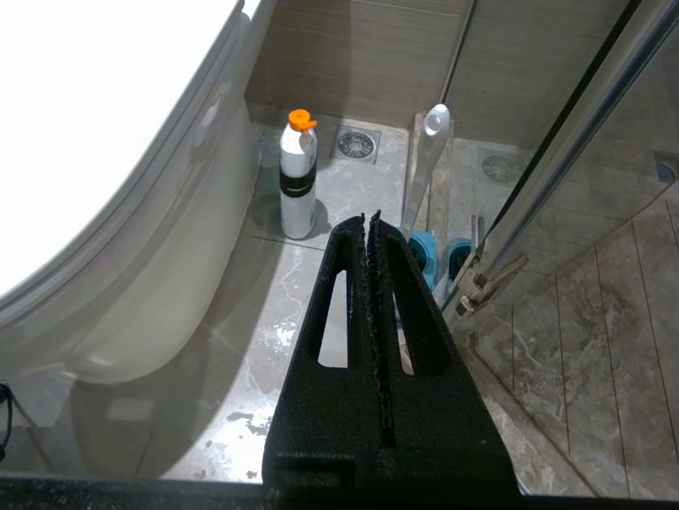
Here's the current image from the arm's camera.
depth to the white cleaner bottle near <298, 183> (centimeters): 65.2
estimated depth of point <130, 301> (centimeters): 48.0
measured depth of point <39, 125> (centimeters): 35.4
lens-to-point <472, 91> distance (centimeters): 81.6
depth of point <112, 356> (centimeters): 53.9
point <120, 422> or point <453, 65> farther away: point <453, 65>
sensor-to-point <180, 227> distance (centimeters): 52.3
